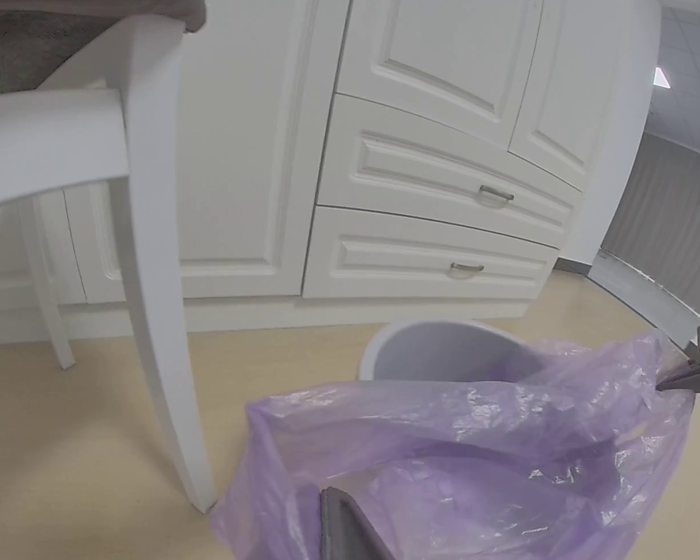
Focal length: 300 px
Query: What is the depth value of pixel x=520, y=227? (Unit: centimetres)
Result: 72
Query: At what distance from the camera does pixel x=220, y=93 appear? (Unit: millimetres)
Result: 373
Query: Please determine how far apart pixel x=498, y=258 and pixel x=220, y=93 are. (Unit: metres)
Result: 0.70
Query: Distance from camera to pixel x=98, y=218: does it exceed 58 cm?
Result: no
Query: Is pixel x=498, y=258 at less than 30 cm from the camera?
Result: no
